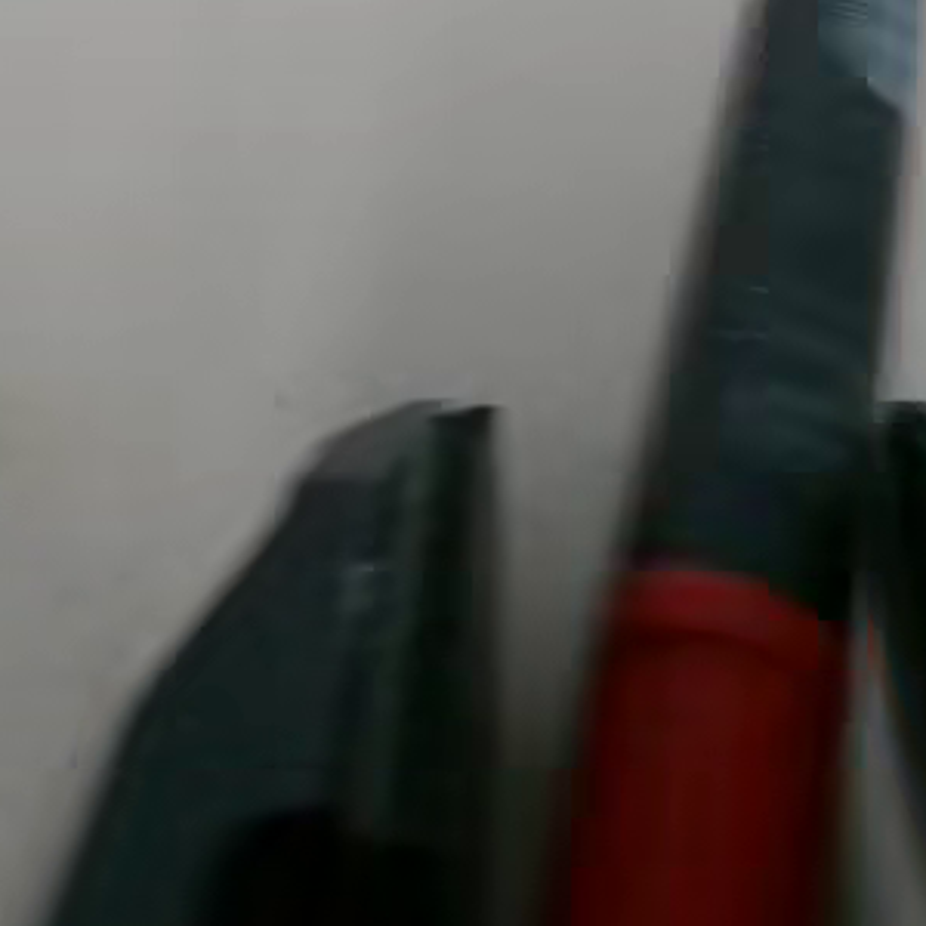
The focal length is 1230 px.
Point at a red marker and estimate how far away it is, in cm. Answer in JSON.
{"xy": [773, 449], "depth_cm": 8.7}
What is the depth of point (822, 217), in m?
0.101
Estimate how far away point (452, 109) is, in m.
0.132
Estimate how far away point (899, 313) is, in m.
0.115
